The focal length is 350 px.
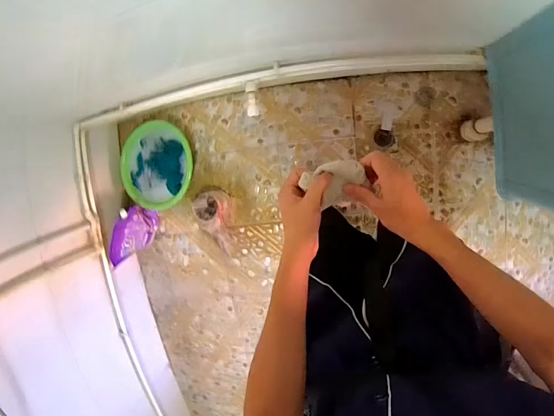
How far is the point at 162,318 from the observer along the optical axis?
1.548 metres

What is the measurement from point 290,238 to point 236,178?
0.956 metres

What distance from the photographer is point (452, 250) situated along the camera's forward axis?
0.396m

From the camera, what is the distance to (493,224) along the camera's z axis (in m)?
1.177

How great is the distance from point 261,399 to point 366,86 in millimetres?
1126

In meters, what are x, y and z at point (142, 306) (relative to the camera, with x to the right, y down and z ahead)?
(-0.624, 0.415, 1.456)

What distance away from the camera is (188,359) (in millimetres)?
1556

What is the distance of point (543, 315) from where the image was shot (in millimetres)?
288

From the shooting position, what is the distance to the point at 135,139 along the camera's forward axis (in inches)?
52.07

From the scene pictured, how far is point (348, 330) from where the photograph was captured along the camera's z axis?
48.7cm

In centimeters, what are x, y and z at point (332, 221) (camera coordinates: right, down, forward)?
(12.9, 3.1, 81.2)

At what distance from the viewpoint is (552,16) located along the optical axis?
1.409 feet

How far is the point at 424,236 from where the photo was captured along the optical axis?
1.379ft

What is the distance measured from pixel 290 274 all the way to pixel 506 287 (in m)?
0.270

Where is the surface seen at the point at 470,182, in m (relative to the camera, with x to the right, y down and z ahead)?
(0.724, -0.108, 1.184)
